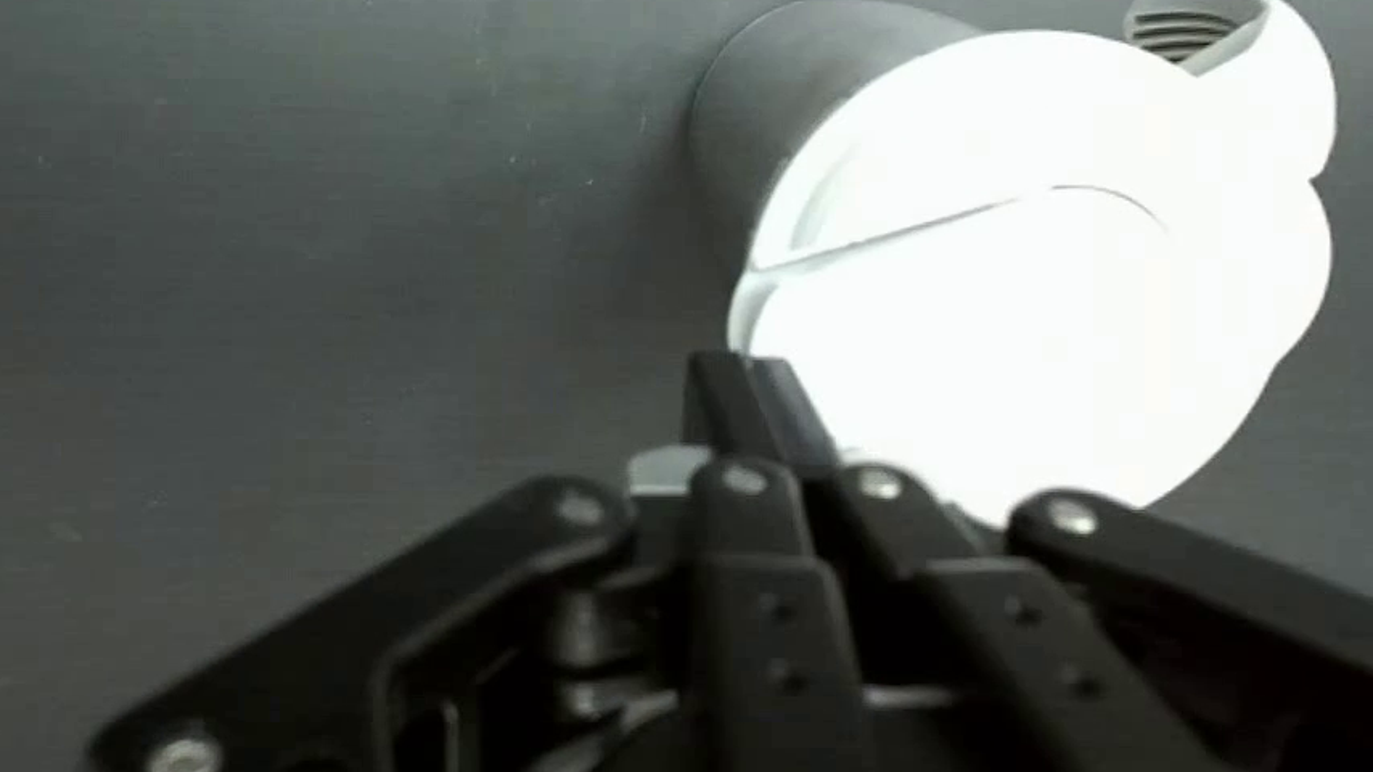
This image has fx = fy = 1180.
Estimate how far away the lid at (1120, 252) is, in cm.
18.5
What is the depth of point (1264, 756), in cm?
10.4
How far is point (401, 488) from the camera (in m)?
0.480
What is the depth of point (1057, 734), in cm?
8.3
